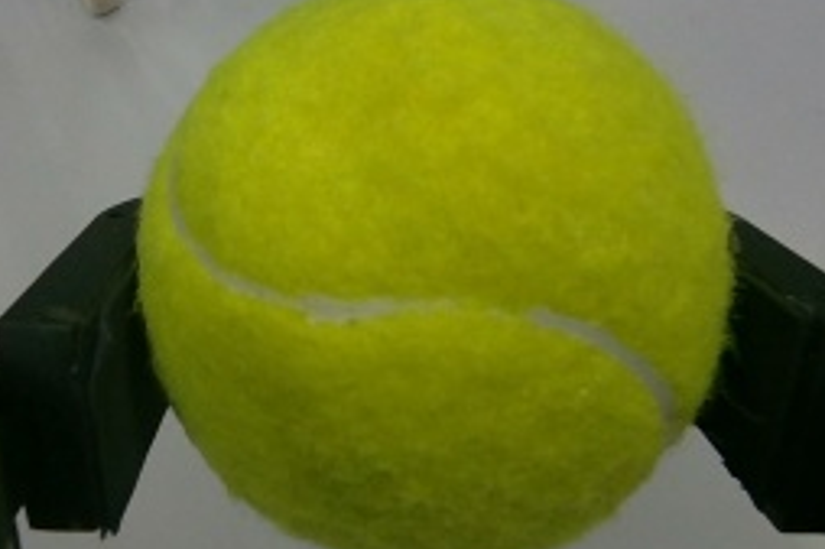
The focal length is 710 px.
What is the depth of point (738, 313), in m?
0.08
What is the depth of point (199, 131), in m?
0.07
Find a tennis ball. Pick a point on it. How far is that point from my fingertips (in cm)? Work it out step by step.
Where the fingertips would meet: pixel (408, 238), depth ~ 11.2 cm
Tennis ball: pixel (436, 261), depth ~ 5.5 cm
Ahead = object depth - fingertip depth = 5.5 - 11.2 = -5.7 cm
Right of the fingertips ~ -0.2 cm
Down from the fingertips ~ -0.2 cm
Distance = sqrt(ahead**2 + right**2 + down**2) = sqrt((-5.7)**2 + (-0.2)**2 + (-0.2)**2) = 5.7 cm
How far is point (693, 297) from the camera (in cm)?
6.1
